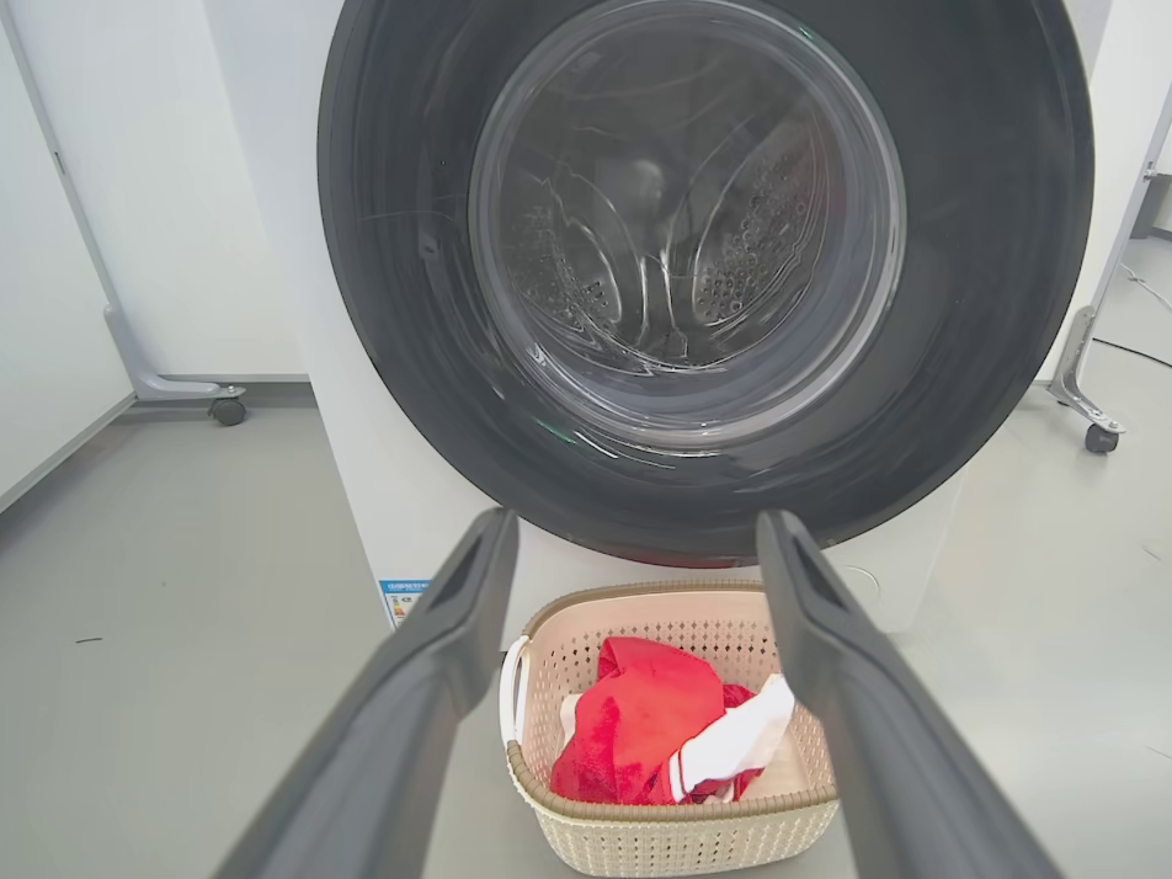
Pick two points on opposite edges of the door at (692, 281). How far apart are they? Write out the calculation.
Actual span ≈ 44.9 cm
Edges: (339, 281), (1075, 281)
Apparent span = 1075 - 339 = 736 px
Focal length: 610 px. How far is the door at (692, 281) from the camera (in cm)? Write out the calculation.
Depth = focal length · actual span / apparent span = 610 · 44.9 / 736 = 37.2 cm
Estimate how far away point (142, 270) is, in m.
1.029
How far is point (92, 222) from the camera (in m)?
0.979
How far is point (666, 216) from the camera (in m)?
0.456
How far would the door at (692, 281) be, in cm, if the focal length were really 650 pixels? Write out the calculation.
Depth = focal length · actual span / apparent span = 650 · 44.9 / 736 = 39.7 cm
